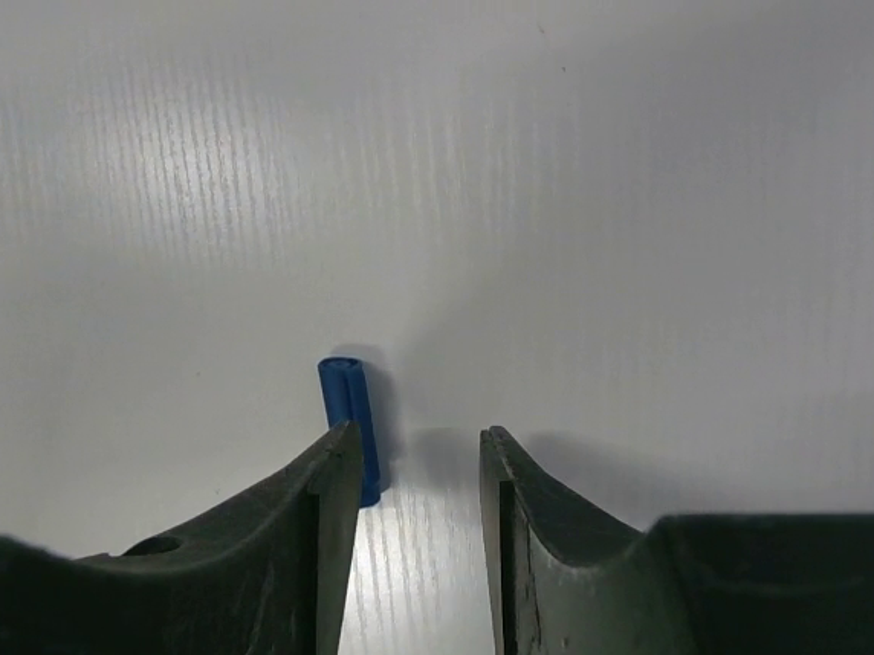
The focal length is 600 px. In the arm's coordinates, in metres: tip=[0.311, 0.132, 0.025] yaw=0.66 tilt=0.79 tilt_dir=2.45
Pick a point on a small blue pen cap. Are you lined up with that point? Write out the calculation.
Small blue pen cap: at (343, 374)
Where the gripper would land if lowered straight down: (446, 416)
Gap right in the picture ~ -0.026 m
Gap up in the picture ~ 0.012 m
Picture right, in the arm's axes = (cos(yaw), sin(yaw)) = (cos(0.66), sin(0.66)) = (0.790, 0.613)
Picture up, in the arm's axes = (-sin(yaw), cos(yaw)) = (-0.613, 0.790)
Move = gap right * picture right + gap up * picture up = -0.026 * (0.790, 0.613) + 0.012 * (-0.613, 0.790) = (-0.028, -0.006) m
Target = tip + move = (0.311, 0.132) + (-0.028, -0.006) = (0.283, 0.126) m
Distance to move = sqrt((-0.028)**2 + (-0.006)**2) = 0.029 m
Lined up (within 0.02 m)? 0.029 >= 0.02, so no
